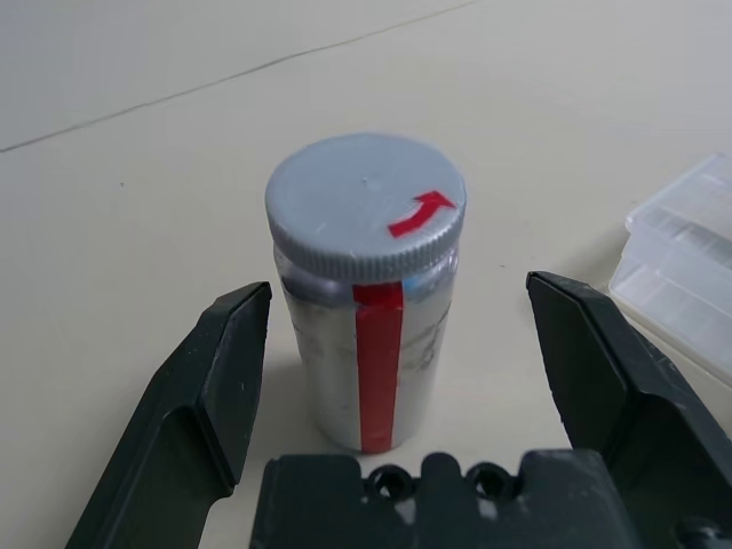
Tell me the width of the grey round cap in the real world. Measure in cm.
4.4 cm
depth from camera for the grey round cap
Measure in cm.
9.7 cm
